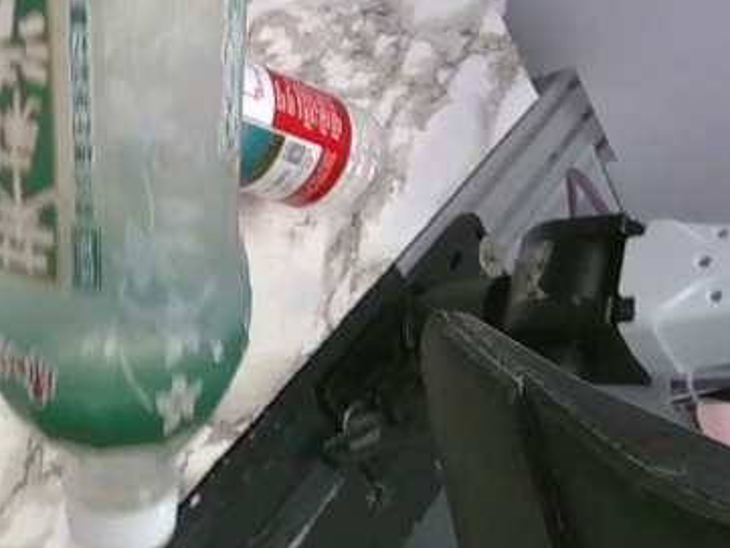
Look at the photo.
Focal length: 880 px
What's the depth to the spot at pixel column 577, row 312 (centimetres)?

It's about 45.7 cm away.

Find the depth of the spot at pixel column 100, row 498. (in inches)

Around 8.1 in.

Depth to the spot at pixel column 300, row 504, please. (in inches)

That's 18.7 in.

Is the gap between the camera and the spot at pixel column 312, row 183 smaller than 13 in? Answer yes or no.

No.

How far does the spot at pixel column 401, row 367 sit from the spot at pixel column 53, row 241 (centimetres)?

It's about 38.1 cm.

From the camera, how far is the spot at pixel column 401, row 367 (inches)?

It's roughly 21.1 in from the lens.

